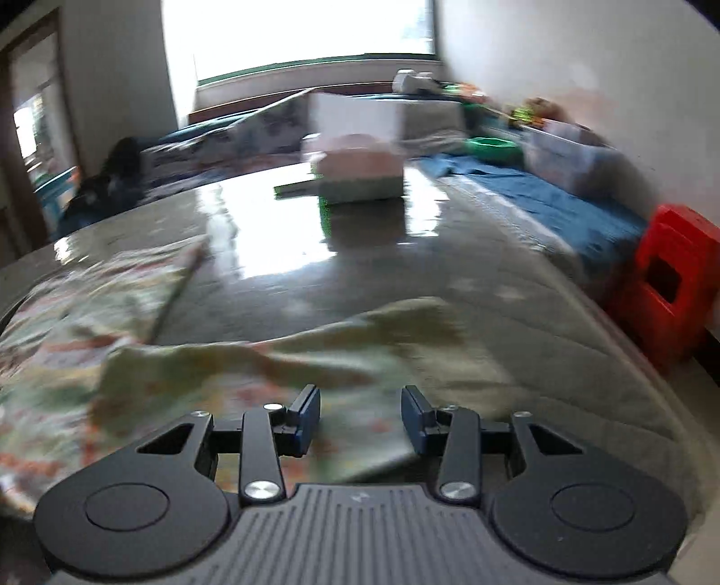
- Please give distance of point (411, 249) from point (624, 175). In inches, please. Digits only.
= 59.9
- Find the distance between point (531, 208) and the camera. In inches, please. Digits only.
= 42.8
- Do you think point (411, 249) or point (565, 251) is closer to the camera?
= point (411, 249)
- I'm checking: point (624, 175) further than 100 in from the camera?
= no
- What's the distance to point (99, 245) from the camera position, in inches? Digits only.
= 16.2
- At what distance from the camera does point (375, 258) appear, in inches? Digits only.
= 11.4
